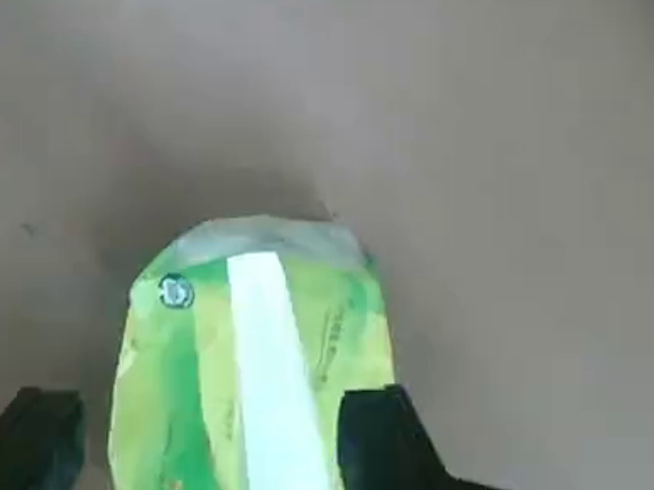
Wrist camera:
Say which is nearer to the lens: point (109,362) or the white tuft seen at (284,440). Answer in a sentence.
The white tuft seen at (284,440) is nearer the lens.
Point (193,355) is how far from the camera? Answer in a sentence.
That's 0.254 m.
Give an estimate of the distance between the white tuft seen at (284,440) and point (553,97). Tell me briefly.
Just about 0.186 m.
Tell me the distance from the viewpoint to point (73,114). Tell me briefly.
Maybe 0.268 m.
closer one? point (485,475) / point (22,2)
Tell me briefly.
point (22,2)
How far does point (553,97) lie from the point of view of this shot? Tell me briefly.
Approximately 0.293 m.
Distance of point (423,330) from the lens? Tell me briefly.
Maybe 0.307 m.
